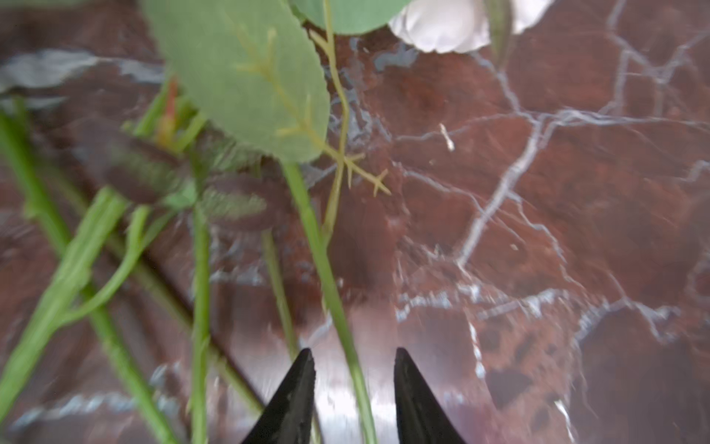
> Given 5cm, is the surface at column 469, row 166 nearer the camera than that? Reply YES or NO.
NO
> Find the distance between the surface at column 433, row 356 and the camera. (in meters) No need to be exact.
0.12m
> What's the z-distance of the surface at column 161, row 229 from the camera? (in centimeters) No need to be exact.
10cm
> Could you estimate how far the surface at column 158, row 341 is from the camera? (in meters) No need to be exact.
0.10m
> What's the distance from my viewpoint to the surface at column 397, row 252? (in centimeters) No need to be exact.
12cm
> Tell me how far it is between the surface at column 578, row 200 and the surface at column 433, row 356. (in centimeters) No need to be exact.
11cm
